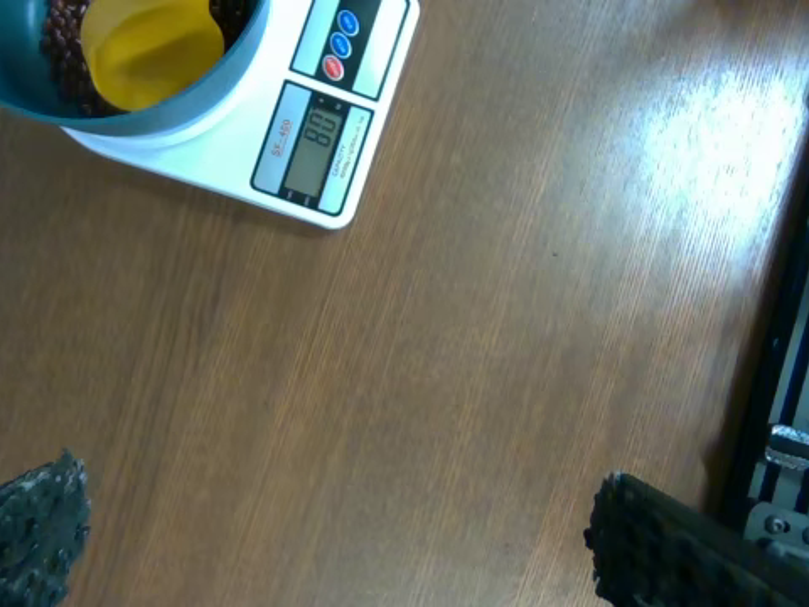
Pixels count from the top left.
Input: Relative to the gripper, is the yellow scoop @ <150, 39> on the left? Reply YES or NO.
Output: YES
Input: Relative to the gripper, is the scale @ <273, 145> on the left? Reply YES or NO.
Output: YES
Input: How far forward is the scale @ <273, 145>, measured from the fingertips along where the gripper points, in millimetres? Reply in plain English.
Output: The approach depth from the fingertips to the scale @ <273, 145> is about 257 millimetres.
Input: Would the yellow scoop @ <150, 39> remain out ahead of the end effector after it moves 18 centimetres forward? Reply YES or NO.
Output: YES
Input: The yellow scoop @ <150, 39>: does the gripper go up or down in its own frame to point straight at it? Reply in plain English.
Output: To aim directly at the yellow scoop @ <150, 39>, the end effector must shift, in its own frame, up.
